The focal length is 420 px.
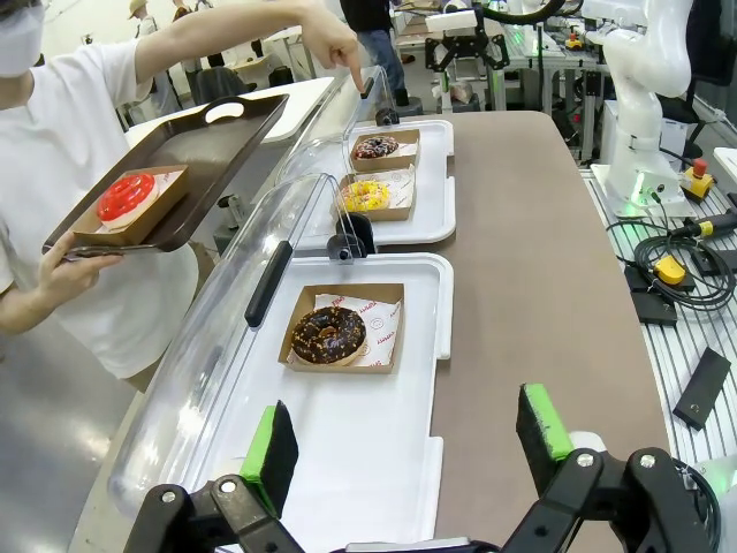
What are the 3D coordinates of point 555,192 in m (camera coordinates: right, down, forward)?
(0.342, -0.161, 0.690)

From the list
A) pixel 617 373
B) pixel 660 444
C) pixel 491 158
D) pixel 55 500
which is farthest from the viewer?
pixel 55 500

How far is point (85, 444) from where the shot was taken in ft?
4.950

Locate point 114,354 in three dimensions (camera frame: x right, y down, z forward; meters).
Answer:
(-0.488, 0.140, 0.700)

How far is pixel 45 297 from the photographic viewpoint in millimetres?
433

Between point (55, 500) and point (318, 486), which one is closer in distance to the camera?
point (318, 486)

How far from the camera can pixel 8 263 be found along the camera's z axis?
0.456m

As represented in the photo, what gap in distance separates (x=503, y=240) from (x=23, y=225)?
28.94 inches

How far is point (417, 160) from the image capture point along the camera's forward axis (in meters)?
0.827

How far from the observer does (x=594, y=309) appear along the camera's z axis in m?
0.495

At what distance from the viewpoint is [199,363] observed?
326 millimetres

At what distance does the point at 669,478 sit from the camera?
80 millimetres

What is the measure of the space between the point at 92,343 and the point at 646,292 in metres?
1.039

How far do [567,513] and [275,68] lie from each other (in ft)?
16.296

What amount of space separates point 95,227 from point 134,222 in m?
0.080

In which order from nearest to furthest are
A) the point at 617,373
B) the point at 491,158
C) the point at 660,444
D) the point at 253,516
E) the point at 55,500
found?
1. the point at 253,516
2. the point at 660,444
3. the point at 617,373
4. the point at 491,158
5. the point at 55,500

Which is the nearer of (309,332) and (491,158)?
(309,332)

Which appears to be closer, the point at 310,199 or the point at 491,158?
the point at 310,199

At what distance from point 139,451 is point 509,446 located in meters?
0.351

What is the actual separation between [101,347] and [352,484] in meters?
0.571

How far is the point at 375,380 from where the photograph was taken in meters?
0.479

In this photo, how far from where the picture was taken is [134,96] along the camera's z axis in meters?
0.597

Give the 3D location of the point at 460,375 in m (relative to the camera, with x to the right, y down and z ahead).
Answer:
(0.109, 0.108, 0.469)
